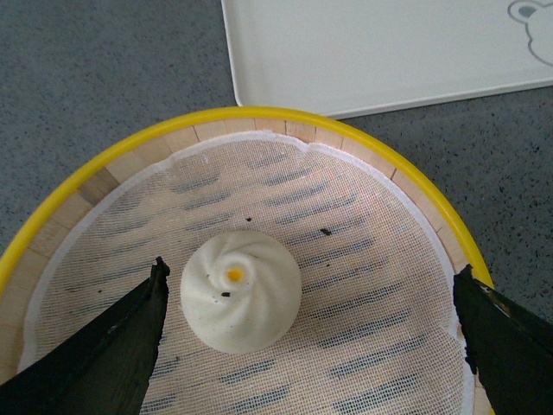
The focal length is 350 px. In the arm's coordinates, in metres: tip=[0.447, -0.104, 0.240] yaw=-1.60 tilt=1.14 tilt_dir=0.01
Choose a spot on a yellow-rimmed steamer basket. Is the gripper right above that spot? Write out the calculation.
Yellow-rimmed steamer basket: at (361, 375)
Going straight down, the gripper lands at: (303, 350)
Gap right in the image ≈ 0.026 m
Gap up in the image ≈ -0.011 m
Image right, in the arm's axes = (cos(yaw), sin(yaw)) = (cos(-1.60), sin(-1.60)) = (-0.029, -1.000)
Image up, in the arm's axes = (-sin(yaw), cos(yaw)) = (1.000, -0.029)
Move = gap right · image right + gap up · image up = 0.026 · (-0.029, -1.000) + (-0.011) · (1.000, -0.029) = (-0.012, -0.026) m
Goal = tip + move = (0.447, -0.104) + (-0.012, -0.026) = (0.435, -0.130) m
Length of the move = √((-0.012)² + (-0.026)²) = 0.029 m
Lined up (within 0.02 m)? 0.029 ≥ 0.02, so no
